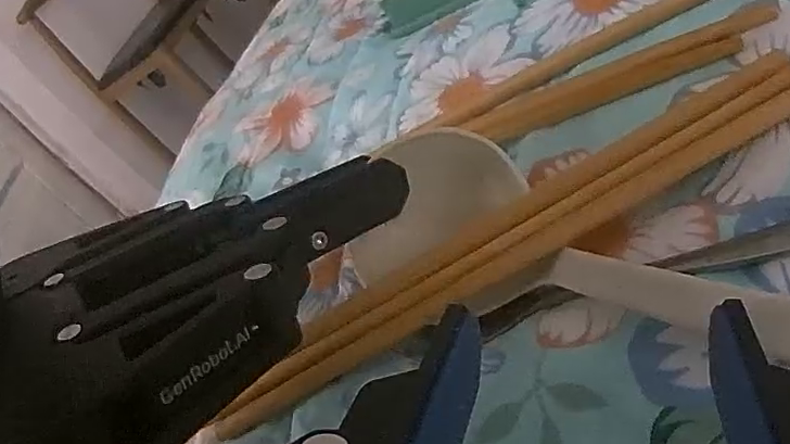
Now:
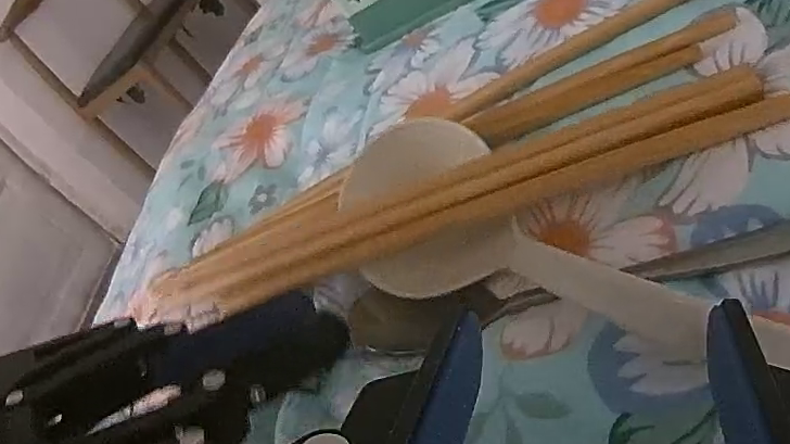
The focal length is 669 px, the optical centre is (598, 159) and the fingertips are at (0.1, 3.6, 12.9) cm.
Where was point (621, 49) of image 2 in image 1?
[660, 38]
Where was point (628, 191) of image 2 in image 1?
[671, 180]
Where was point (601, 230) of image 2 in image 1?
[642, 219]
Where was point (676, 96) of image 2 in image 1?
[717, 85]
